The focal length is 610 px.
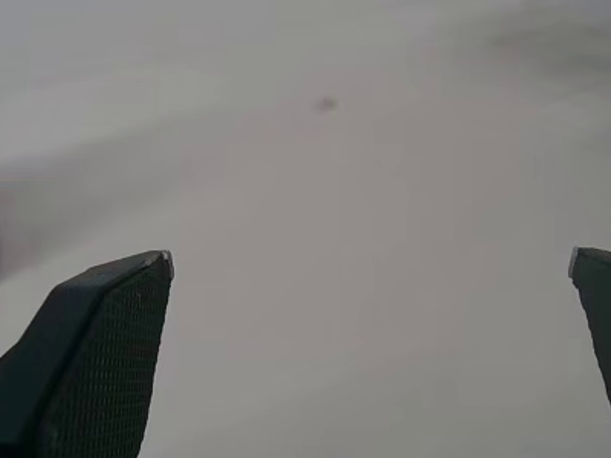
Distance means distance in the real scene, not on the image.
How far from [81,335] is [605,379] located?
0.250 feet

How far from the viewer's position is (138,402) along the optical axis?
8.5 cm

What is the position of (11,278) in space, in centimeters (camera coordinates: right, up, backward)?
(-11.0, -1.9, -22.7)

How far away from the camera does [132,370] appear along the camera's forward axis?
83 mm

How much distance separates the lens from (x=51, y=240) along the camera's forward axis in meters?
0.241

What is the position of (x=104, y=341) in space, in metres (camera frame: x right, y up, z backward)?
(-0.024, -0.014, -0.074)

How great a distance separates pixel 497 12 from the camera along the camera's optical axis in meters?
0.356

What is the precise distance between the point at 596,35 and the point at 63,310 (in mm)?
336

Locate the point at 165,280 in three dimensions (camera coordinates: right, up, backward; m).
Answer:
(-0.024, -0.009, -0.103)

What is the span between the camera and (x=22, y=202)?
0.852ft

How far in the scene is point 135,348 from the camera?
8.4cm

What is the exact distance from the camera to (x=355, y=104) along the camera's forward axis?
292mm

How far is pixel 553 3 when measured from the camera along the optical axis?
358 mm

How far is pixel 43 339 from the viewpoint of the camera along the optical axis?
6.9 cm
